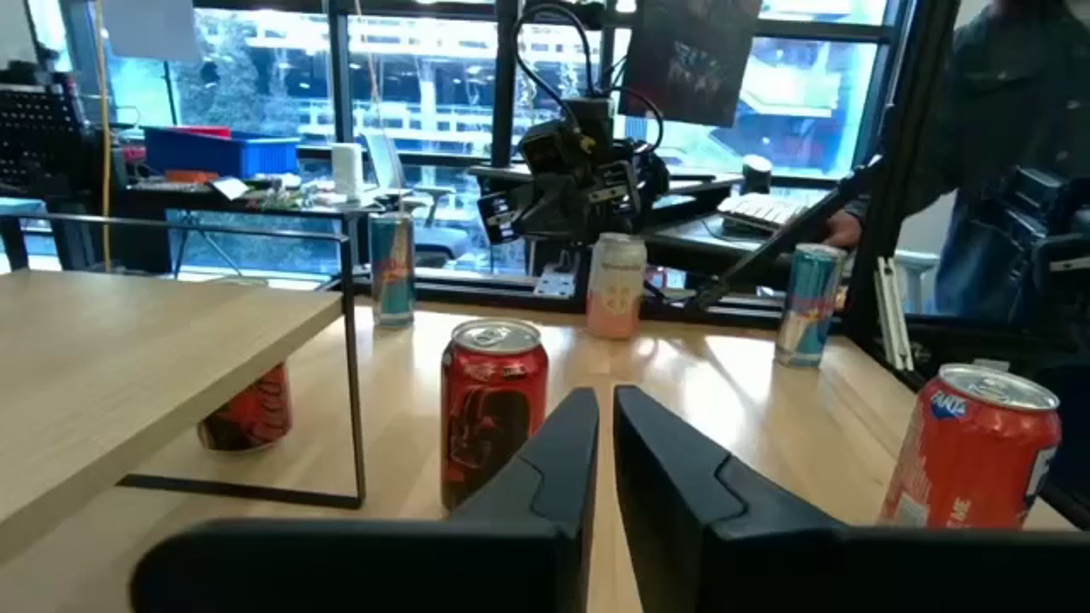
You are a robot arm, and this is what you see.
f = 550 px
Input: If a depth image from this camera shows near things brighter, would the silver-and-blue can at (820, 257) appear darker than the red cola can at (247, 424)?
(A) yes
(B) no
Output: A
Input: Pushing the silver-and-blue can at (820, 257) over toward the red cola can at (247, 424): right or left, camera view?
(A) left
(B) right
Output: A
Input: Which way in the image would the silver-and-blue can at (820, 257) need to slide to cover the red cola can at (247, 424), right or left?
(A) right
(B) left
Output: B
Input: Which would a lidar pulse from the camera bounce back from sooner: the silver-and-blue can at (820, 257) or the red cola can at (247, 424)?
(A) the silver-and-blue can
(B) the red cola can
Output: B
